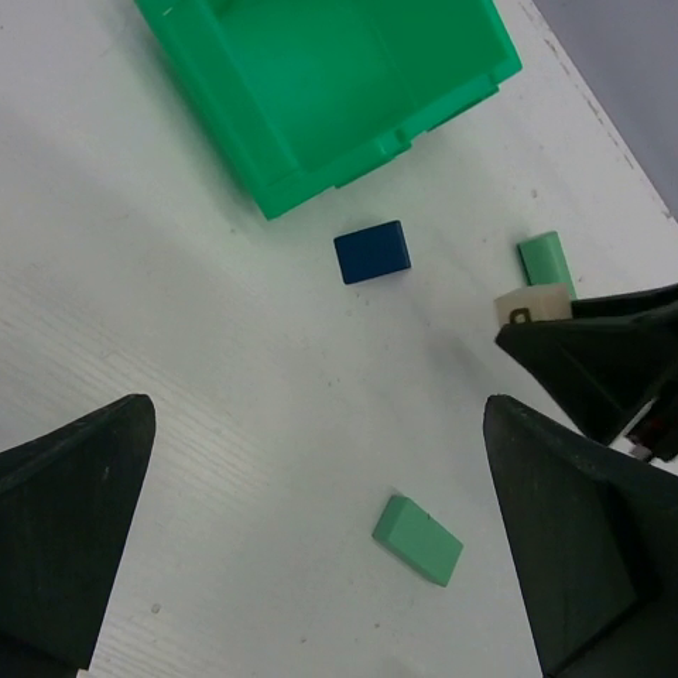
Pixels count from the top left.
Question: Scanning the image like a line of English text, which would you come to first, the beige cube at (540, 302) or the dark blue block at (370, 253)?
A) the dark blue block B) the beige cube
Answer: A)

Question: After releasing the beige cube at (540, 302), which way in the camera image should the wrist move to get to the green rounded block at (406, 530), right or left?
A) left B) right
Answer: A)

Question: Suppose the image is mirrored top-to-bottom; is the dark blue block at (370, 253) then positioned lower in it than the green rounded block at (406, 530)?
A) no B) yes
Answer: B)

